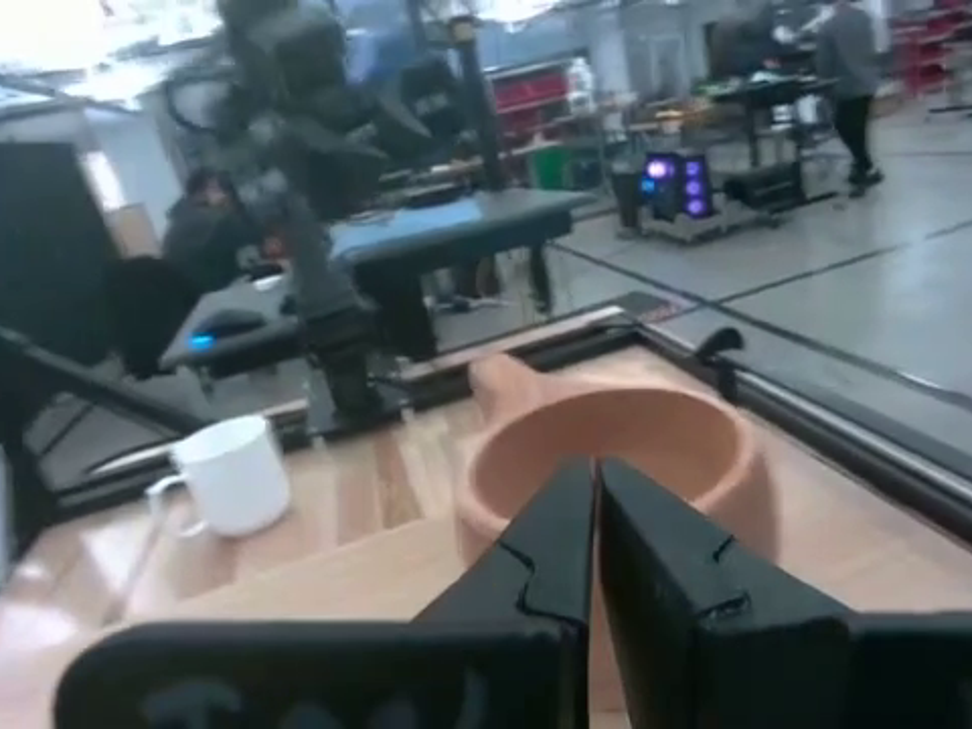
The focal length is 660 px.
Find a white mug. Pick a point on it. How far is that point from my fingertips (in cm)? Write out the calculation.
Where the fingertips would meet: at (590, 478), depth ≈ 10.9 cm
White mug: at (225, 456), depth ≈ 56.7 cm
Ahead = object depth − fingertip depth = 56.7 − 10.9 = 45.8 cm
Right of the fingertips ≈ -27.2 cm
Down from the fingertips ≈ 6.0 cm
Distance = √(ahead² + right² + down²) = √(45.8² + (-27.2)² + 6.0²) = 53.6 cm
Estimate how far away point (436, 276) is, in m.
1.099
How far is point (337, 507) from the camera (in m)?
0.616
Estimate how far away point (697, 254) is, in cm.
390.9
